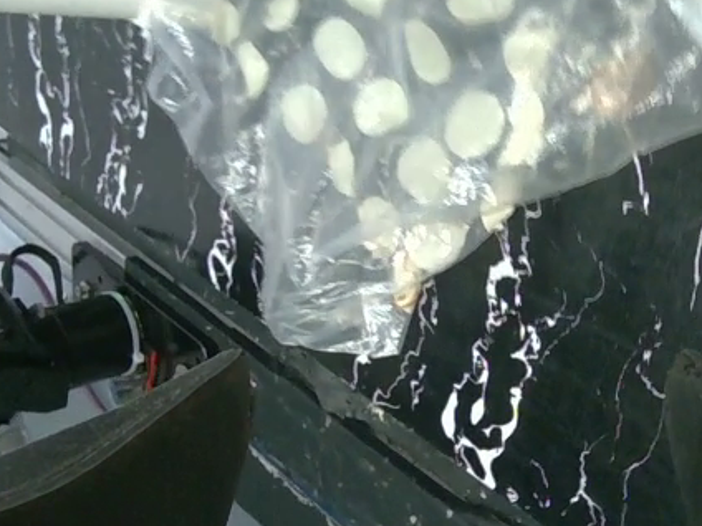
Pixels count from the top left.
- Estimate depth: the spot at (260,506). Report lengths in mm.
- 499 mm from the camera.
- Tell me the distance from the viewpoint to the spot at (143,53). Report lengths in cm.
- Approximately 49.6 cm.
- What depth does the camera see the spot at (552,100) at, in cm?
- The camera is 27.3 cm from the spot at (552,100).
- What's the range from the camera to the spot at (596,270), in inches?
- Close to 10.7 in.
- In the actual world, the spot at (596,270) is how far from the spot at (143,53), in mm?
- About 350 mm.
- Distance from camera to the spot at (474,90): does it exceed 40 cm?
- nope
